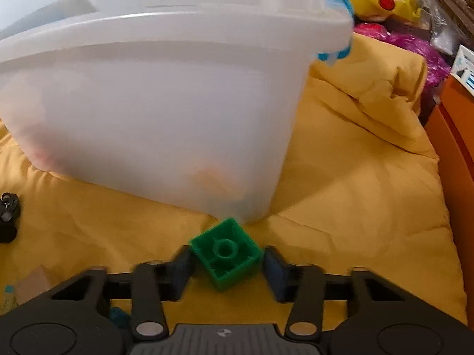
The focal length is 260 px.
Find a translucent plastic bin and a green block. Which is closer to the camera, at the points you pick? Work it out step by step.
Translucent plastic bin: pixel (162, 88), depth: about 10.0 cm
Green block: pixel (224, 249), depth: about 13.9 cm
Depths: 10.0 < 13.9
Closer: translucent plastic bin
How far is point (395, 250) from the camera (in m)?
0.160
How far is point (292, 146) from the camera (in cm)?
22.7
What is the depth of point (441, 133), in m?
0.228
